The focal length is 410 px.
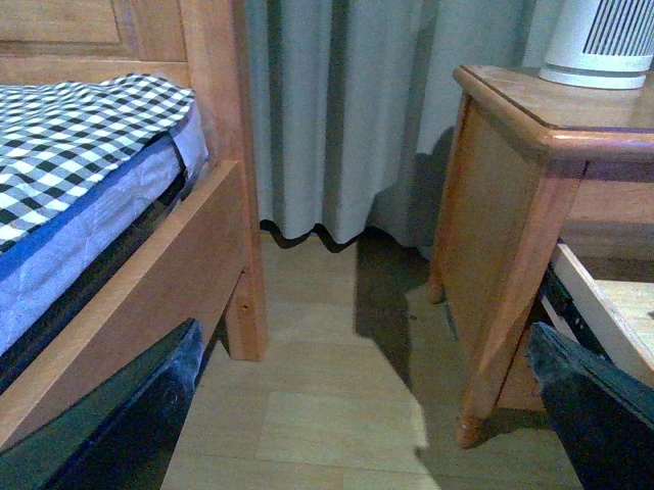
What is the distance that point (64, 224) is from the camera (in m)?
0.275

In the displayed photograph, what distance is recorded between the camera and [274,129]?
91.8 cm

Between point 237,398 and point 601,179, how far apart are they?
0.600 meters

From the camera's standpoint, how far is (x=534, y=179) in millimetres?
396

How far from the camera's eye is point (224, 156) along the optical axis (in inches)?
20.74

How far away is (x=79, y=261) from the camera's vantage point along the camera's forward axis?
286 mm

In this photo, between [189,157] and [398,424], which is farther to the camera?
[398,424]

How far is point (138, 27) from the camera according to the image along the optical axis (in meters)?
0.465

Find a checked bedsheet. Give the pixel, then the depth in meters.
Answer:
(73,121), 0.343 meters

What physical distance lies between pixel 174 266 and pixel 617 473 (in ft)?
1.148

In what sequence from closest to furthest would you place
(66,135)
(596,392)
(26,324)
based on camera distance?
(596,392) → (26,324) → (66,135)

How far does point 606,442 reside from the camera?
77 mm

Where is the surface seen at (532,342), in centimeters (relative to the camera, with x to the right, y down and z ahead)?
(5.1, 2.3, 10.1)

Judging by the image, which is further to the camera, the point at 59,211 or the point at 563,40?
the point at 563,40

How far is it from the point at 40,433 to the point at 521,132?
0.435m

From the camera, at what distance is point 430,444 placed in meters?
0.618

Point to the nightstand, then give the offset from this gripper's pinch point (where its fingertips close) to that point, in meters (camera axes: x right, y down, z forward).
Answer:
[510,205], offset (0.197, -0.072, 0.354)

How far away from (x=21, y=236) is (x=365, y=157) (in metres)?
0.777

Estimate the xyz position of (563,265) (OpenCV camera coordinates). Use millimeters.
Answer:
(236, 15, 404)
